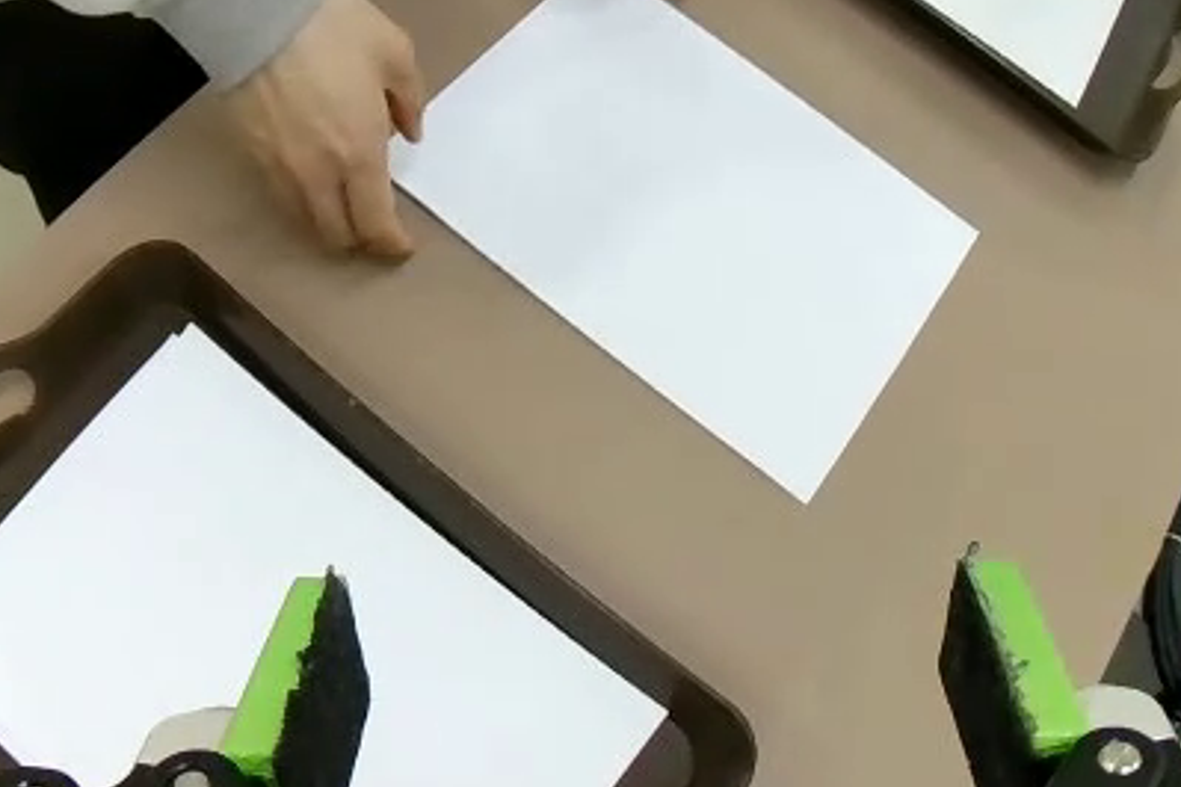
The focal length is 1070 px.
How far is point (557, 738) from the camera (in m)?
0.456
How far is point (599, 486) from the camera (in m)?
0.518
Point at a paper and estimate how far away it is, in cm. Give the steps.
Location: (762, 267)
Edges: (486, 57), (892, 369)
Size in the image = sqrt((892 - 486)**2 + (369 - 57)**2) = 512 px
Real size ~ 29.3 cm
Distance = focal length * real size / size in the image = 1070 * 29.3 / 512 = 61.2 cm
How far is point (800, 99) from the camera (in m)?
0.644
